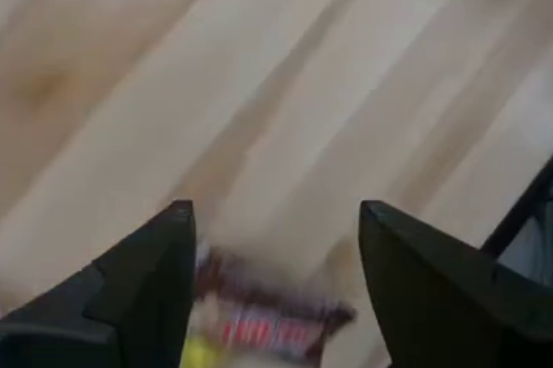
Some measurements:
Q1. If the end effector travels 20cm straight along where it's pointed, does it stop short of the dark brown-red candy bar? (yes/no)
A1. No

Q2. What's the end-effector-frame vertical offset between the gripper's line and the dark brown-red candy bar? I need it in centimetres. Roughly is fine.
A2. 9cm down

